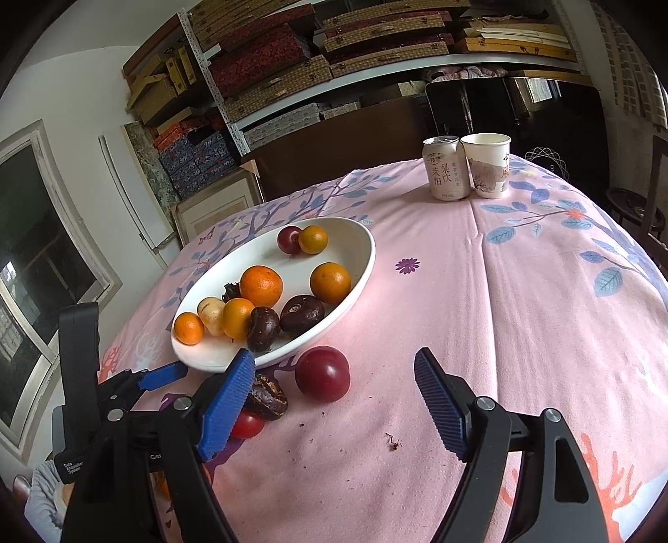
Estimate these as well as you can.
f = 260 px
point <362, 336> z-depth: 21.2 cm
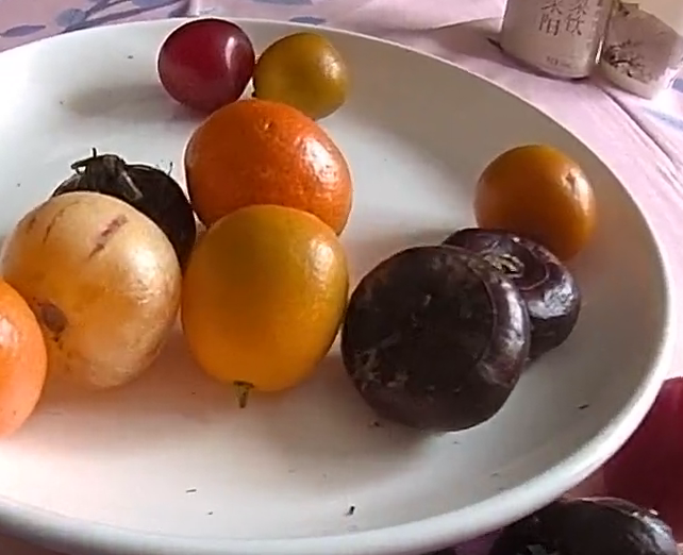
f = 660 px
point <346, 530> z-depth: 11.7 cm
